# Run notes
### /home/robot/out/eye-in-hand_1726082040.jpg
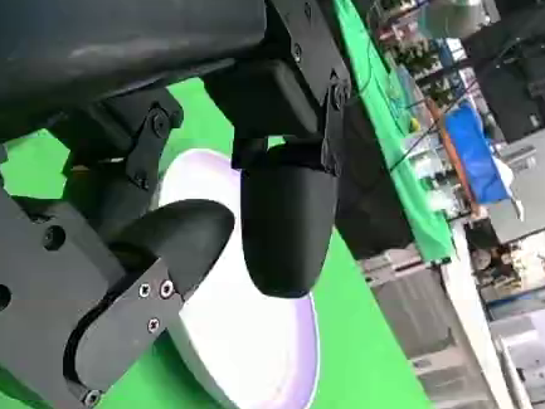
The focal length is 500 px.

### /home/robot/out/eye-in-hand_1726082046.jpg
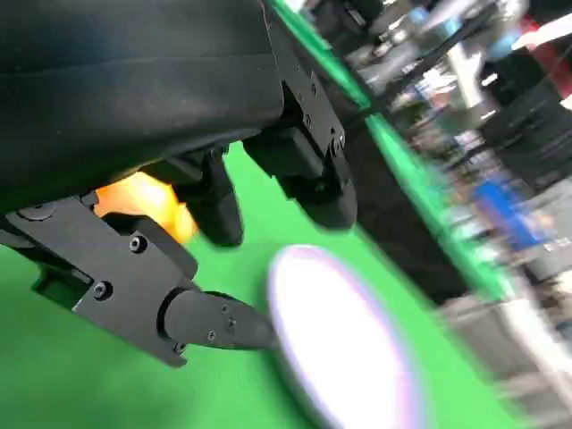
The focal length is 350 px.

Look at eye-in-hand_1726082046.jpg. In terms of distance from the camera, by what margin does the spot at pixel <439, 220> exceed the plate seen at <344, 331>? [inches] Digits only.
25.2

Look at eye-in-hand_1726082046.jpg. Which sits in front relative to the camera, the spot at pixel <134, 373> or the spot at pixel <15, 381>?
spot at pixel <15, 381>

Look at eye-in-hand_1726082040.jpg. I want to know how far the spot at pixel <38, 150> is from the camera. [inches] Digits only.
9.9

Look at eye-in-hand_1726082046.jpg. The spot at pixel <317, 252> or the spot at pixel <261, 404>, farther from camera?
spot at pixel <317, 252>

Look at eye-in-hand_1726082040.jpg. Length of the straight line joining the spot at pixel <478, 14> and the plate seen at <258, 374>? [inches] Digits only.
62.5

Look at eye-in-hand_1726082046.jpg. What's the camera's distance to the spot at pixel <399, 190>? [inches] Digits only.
38.0

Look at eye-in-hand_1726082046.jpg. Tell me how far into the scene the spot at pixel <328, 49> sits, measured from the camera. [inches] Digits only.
43.3

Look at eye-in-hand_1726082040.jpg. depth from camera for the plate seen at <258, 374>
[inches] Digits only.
13.9

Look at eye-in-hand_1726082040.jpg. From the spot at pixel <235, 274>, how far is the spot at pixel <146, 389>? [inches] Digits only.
5.0

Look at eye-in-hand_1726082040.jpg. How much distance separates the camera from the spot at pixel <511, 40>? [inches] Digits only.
90.0

